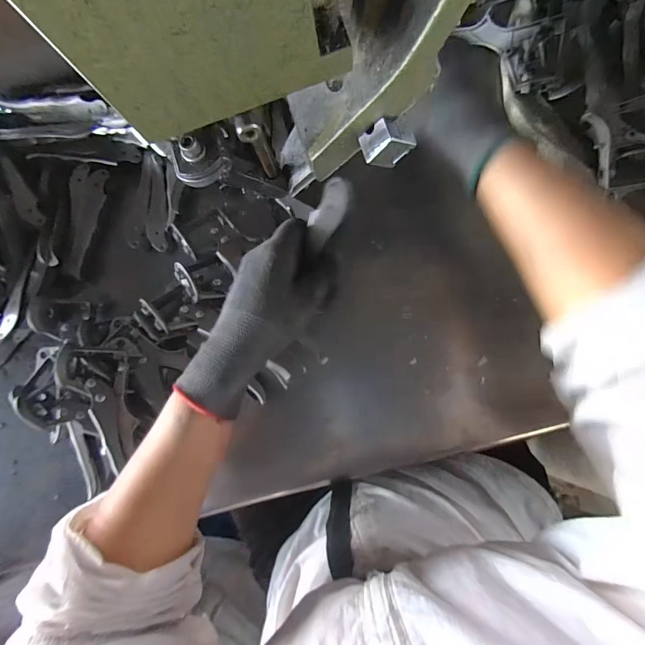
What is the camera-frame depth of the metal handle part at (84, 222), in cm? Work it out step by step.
Edges: (91, 166), (76, 279)
Physical size across the line of sight ≈ 13.1 cm
Apparent size = √((91 - 76)² + (279 - 166)²) = 114 px
Focal length ≈ 350 px
Depth = focal length × physical size / apparent size = 350 × 13.1 / 114 = 40.2 cm
